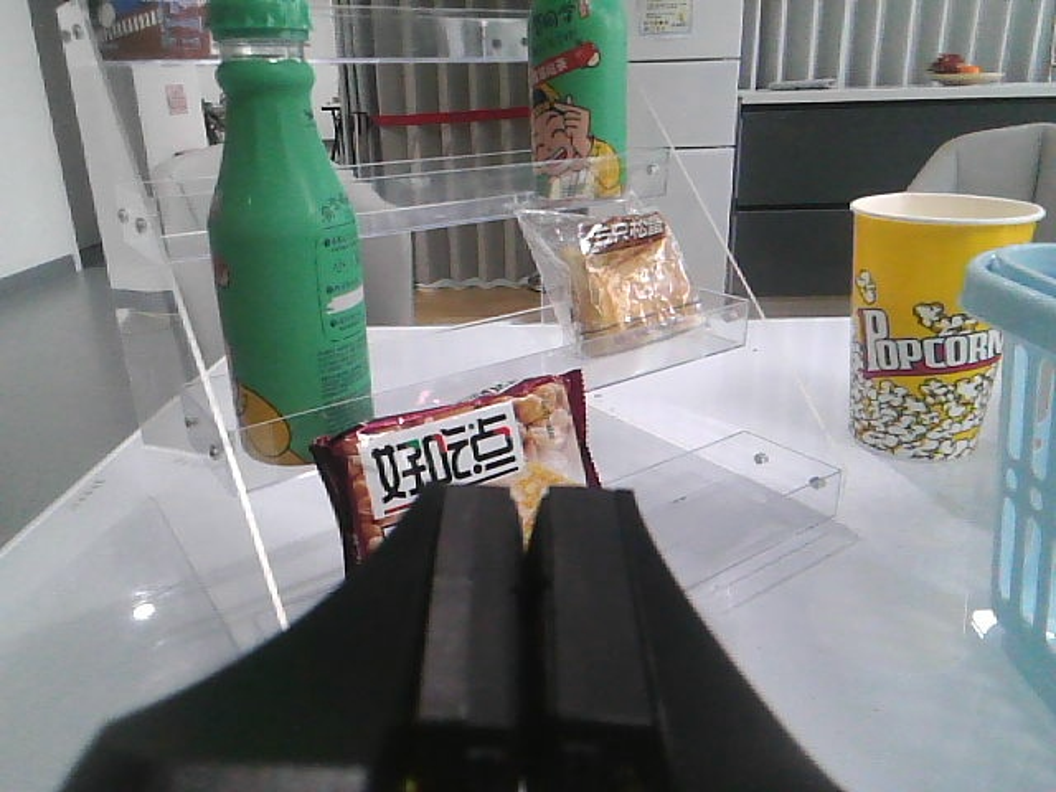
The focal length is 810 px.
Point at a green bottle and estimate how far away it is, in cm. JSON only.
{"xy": [289, 264], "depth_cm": 35.4}
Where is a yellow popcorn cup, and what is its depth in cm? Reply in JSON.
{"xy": [934, 329], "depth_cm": 54.6}
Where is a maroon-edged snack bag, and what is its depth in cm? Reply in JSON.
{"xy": [462, 462], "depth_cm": 37.3}
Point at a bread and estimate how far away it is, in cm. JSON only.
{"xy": [619, 281], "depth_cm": 49.5}
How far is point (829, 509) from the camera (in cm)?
52.8
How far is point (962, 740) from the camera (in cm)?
34.5
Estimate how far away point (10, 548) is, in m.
0.510
